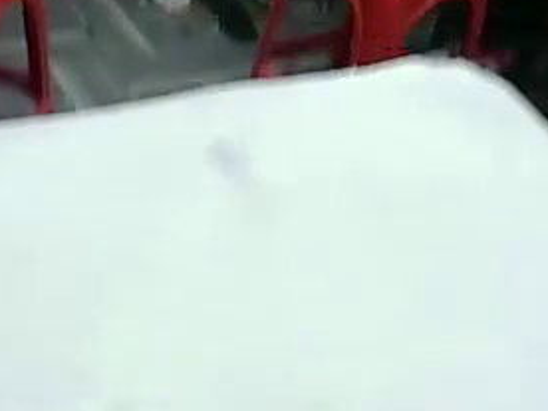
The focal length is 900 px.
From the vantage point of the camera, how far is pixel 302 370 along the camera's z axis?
385 millimetres

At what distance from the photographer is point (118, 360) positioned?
36.2 centimetres

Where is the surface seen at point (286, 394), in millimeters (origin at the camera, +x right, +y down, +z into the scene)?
(6, 78, 373)

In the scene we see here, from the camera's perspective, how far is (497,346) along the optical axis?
16.55 inches

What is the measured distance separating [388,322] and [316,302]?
3.3 centimetres

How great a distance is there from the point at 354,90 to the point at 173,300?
0.687 ft

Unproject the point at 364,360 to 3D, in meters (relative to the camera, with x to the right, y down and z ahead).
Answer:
(0.039, 0.067, 0.397)

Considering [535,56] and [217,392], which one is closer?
[217,392]

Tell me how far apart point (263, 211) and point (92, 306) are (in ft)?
0.38

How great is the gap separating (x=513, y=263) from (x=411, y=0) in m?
0.91

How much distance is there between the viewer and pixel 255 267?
0.43 m

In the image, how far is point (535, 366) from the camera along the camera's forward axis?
41.5 cm

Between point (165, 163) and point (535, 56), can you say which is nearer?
point (165, 163)

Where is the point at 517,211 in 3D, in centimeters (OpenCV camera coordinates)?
(12.5, 0.4, 50.0)

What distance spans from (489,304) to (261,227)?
112 millimetres

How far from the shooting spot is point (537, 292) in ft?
1.49

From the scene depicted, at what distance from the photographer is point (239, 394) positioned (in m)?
0.37

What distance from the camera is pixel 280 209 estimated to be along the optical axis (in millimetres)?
465

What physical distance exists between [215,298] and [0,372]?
0.11 metres

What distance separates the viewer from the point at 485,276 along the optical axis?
1.493 feet
